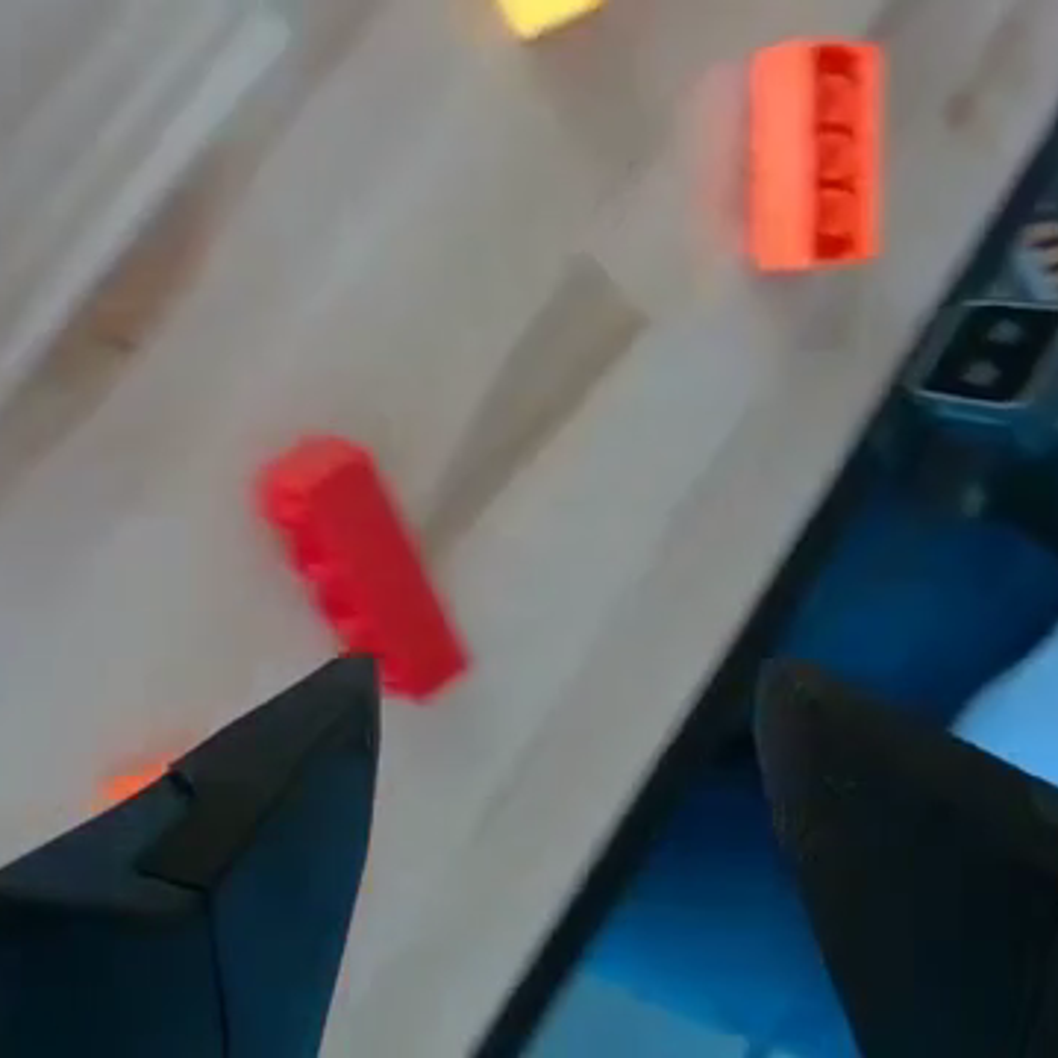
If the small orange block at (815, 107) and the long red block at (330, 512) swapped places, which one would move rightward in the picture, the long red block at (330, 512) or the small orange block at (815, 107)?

the long red block

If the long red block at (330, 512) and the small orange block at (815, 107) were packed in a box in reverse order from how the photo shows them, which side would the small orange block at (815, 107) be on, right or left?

left

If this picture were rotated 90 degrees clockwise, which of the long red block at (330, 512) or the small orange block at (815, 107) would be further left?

the long red block

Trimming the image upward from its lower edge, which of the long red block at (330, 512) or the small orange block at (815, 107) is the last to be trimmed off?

the small orange block

